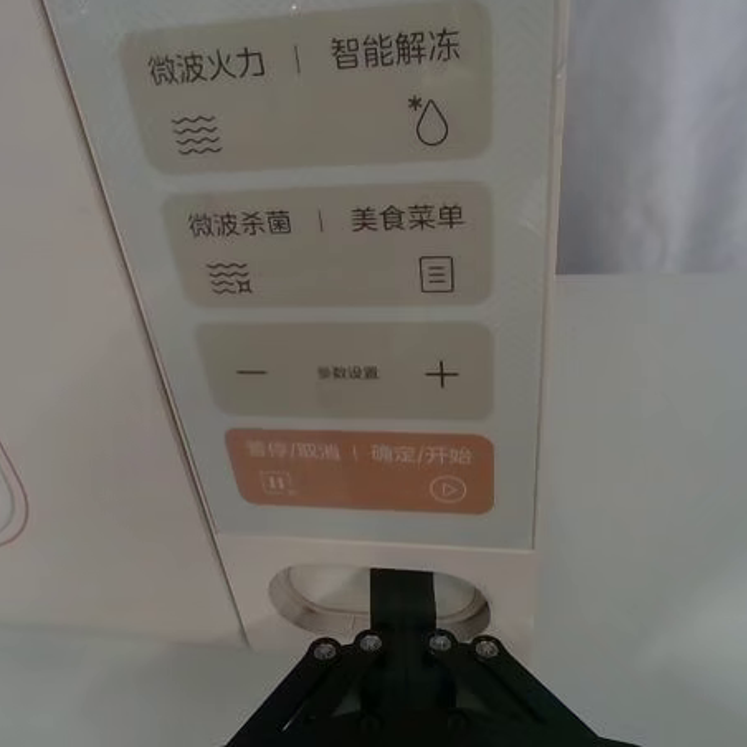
From one end to the other, the orange key is roughly 5.9 cm.
In this image, the depth of the button is roughly 17.5 cm.
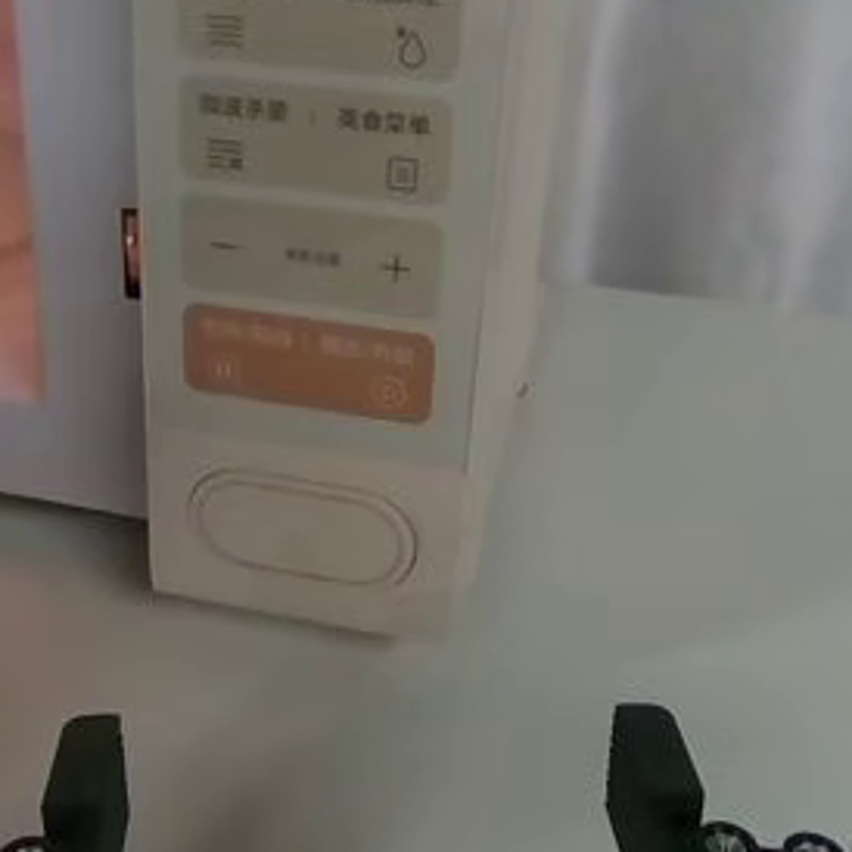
In this image, the depth of the control panel is roughly 30.1 cm.
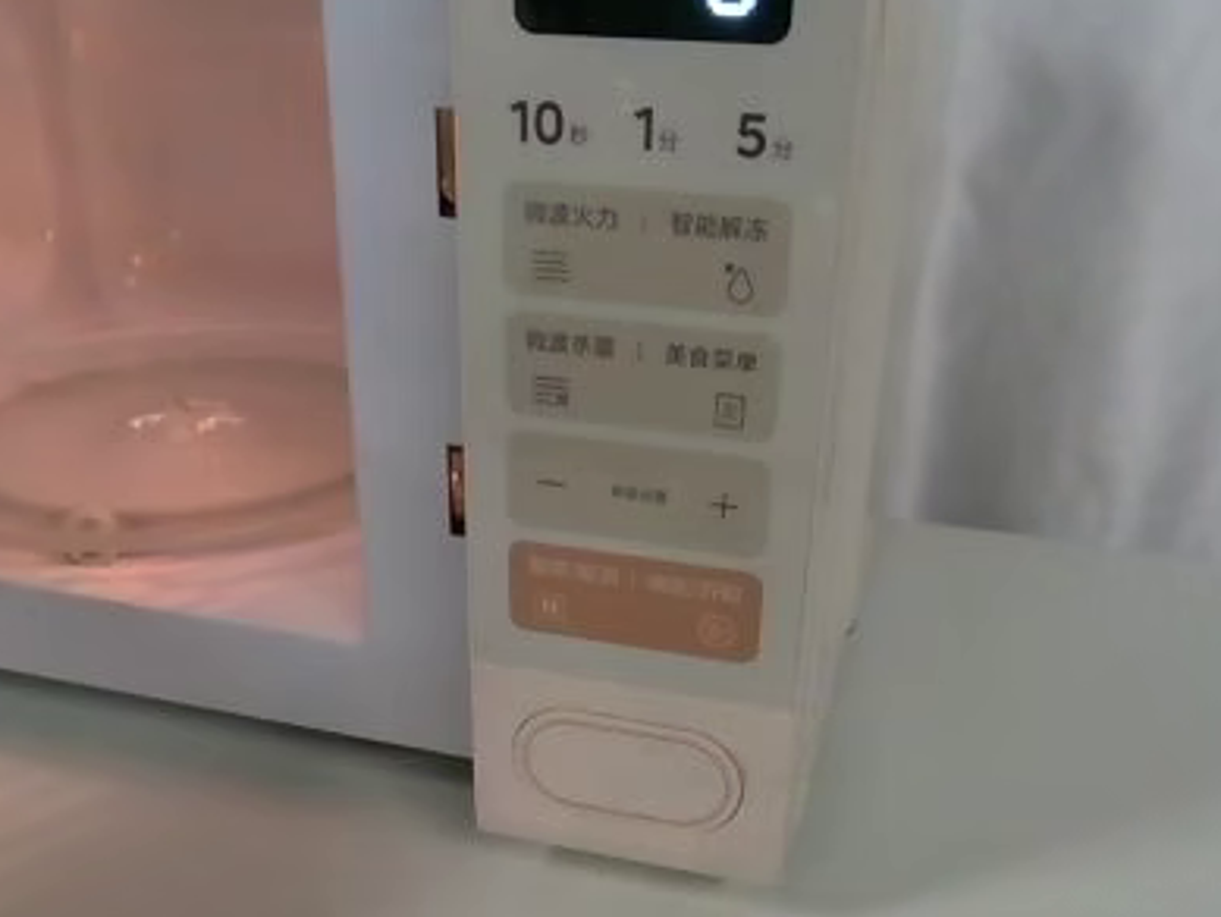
In this image, the depth of the orange key is roughly 28.3 cm.
